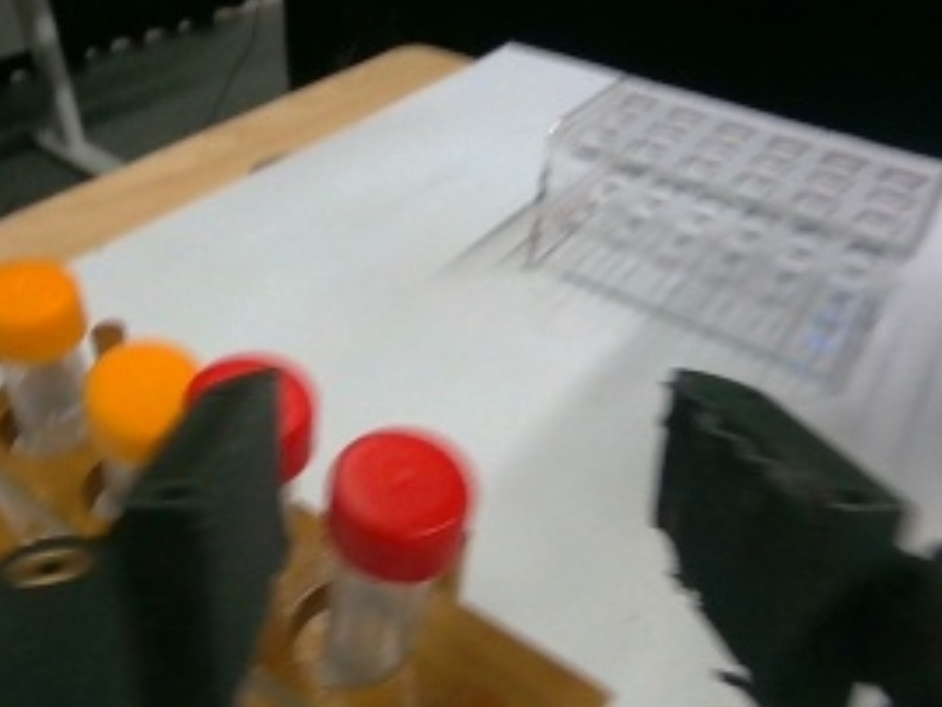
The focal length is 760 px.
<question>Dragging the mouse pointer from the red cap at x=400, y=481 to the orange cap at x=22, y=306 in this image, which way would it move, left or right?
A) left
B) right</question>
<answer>A) left</answer>
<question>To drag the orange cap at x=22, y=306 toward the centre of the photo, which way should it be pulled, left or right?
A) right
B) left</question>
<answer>A) right</answer>
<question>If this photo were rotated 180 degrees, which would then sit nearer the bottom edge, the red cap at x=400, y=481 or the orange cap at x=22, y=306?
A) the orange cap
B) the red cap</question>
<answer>A) the orange cap</answer>
